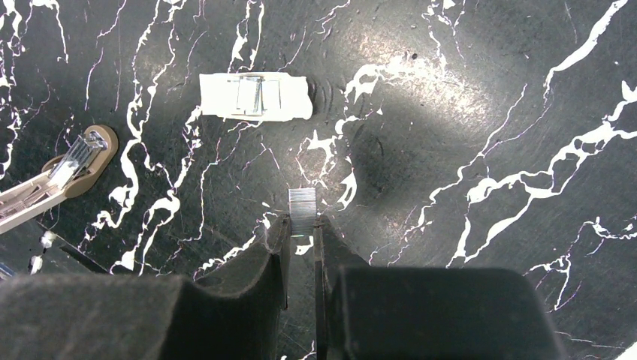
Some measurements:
The range from the camera to the stapler at [67, 168] is 261 mm.
The depth of the surface at [184, 192] exceeds that of the staples at [303, 208] by 121 mm.
Measured from the camera, the small white block at [255, 97] is 222 mm away.
The straight-line distance between the staples at [303, 208] and the small white block at [255, 97] is 110 mm.
The depth at the surface at [492, 138] is 207 mm.
